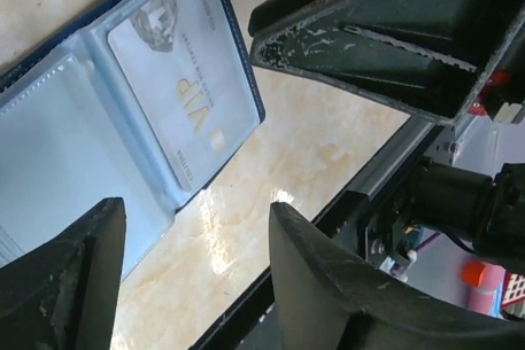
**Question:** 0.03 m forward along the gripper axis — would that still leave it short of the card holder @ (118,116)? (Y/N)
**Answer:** Y

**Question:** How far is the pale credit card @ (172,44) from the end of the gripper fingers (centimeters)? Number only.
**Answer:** 8.0

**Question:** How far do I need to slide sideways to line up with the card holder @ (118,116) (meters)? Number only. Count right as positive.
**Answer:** -0.028

